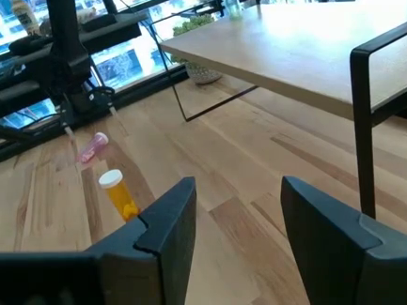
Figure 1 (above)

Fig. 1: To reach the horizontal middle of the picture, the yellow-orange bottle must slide right.
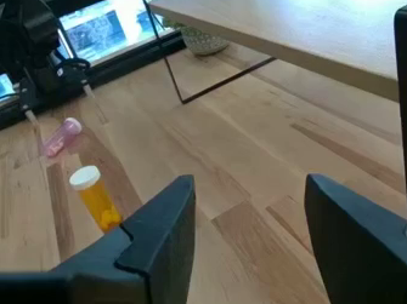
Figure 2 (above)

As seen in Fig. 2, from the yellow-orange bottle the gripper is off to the right.
